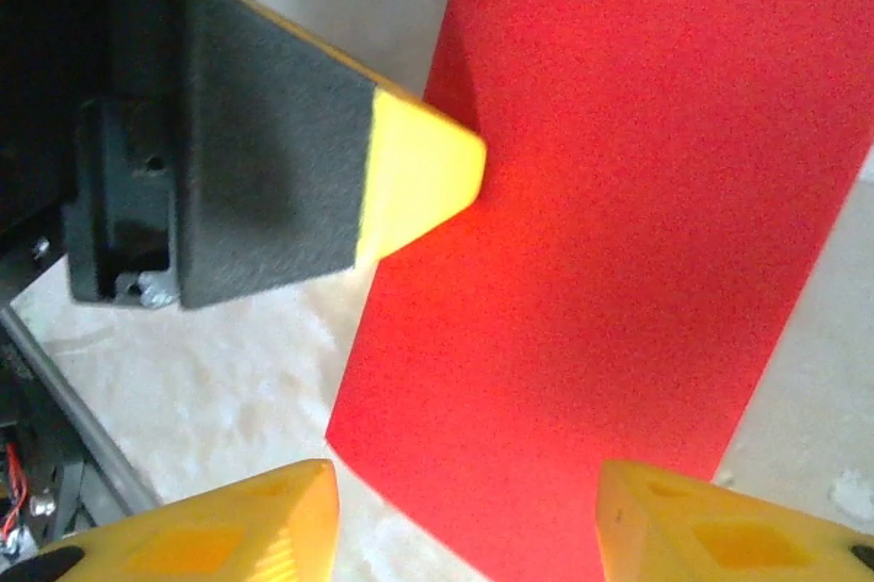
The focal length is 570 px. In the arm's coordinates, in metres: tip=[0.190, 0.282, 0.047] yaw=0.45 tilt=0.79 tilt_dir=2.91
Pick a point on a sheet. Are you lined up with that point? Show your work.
Sheet: at (639, 209)
Spot straight below the gripper: (580, 436)
Gap right in the image ≈ 0.014 m
Gap up in the image ≈ 0.048 m
Image right, in the arm's axes = (cos(yaw), sin(yaw)) = (cos(0.45), sin(0.45)) = (0.900, 0.435)
Image up, in the arm's axes = (-sin(yaw), cos(yaw)) = (-0.435, 0.900)
Move = gap right × image right + gap up × image up = 0.014 × (0.900, 0.435) + 0.048 × (-0.435, 0.900) = (-0.008, 0.049) m
Target = tip + move = (0.190, 0.282) + (-0.008, 0.049) = (0.182, 0.331) m
Distance to move = √((-0.008)² + 0.049²) = 0.050 m
Lined up (within 0.02 m)? 0.050 ≥ 0.02, so no
